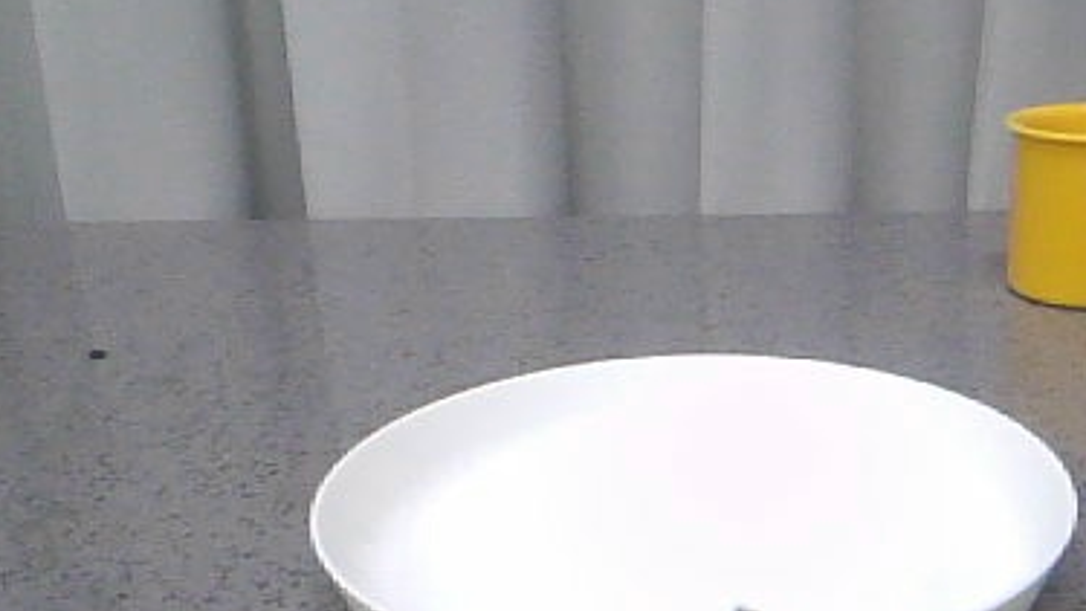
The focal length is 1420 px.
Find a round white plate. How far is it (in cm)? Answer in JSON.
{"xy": [696, 513], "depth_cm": 38.4}
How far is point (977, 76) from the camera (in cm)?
71.0
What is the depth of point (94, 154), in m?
0.702
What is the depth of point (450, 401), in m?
0.410
